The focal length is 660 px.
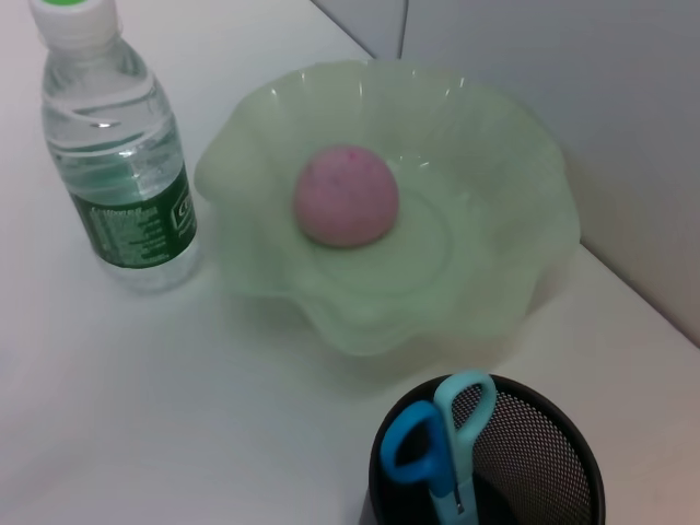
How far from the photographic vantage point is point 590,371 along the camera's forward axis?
0.377 metres

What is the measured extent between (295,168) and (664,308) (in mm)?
242

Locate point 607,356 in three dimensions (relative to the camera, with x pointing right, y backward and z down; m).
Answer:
(0.144, -0.383, 0.053)

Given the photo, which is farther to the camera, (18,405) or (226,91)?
(226,91)

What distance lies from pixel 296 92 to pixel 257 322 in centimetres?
15.0

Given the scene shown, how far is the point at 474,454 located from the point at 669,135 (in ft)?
0.625

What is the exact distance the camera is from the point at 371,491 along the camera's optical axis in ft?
0.752

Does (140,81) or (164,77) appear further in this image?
(164,77)

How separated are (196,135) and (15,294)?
0.528 feet

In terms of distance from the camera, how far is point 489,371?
0.373 m

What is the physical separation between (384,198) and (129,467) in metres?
0.202

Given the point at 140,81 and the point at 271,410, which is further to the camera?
the point at 271,410

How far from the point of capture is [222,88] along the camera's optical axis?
1.641 feet

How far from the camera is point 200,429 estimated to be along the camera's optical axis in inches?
13.52

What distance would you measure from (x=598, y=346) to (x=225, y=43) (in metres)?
0.362

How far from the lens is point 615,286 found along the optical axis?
413 millimetres

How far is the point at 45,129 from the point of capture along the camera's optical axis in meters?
0.306

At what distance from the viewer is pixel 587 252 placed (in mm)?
428

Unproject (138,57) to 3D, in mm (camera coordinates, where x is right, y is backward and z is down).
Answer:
(-97, -296, -92)

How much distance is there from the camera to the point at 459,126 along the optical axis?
435 millimetres

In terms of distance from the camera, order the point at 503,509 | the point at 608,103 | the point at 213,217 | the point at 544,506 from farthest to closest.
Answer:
the point at 213,217 > the point at 608,103 > the point at 503,509 > the point at 544,506

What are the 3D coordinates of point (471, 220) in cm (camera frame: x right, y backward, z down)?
(7.4, -42.8, -2.8)

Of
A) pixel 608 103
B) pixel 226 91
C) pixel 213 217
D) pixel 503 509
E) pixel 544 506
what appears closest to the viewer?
pixel 544 506
